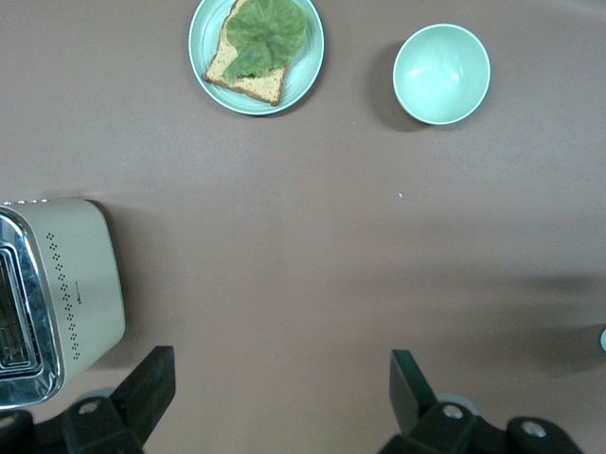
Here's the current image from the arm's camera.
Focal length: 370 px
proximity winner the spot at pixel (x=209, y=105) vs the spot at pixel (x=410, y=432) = the spot at pixel (x=410, y=432)
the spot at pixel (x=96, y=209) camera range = 57.2 cm
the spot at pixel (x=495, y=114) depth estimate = 56.4 cm
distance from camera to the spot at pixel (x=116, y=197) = 58.8 cm
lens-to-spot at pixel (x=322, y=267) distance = 59.9 cm
